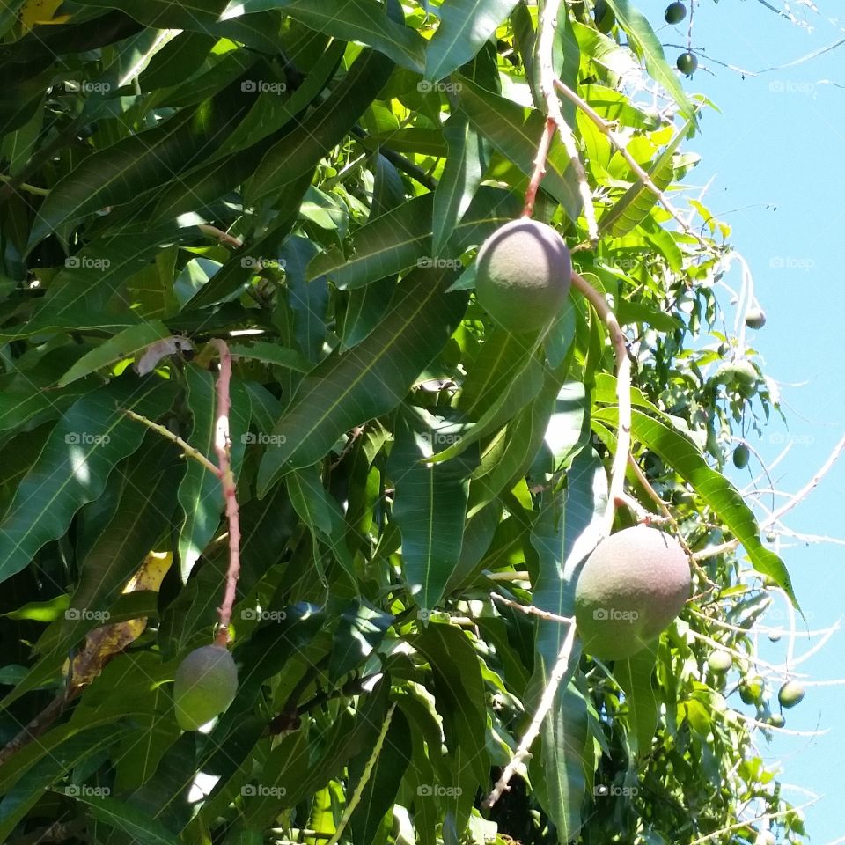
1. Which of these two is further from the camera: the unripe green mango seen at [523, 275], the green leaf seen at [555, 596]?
the green leaf
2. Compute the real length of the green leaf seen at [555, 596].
29.2 cm
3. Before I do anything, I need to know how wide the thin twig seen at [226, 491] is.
0.8 cm
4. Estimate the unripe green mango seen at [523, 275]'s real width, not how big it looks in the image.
6.7 cm
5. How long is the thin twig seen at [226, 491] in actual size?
18.9 cm
